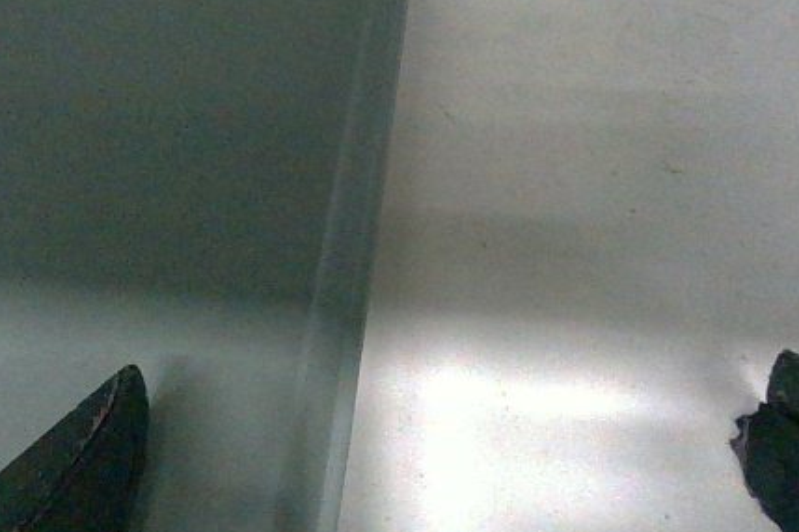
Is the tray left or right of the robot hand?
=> left
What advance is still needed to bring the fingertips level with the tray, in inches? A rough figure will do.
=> 2
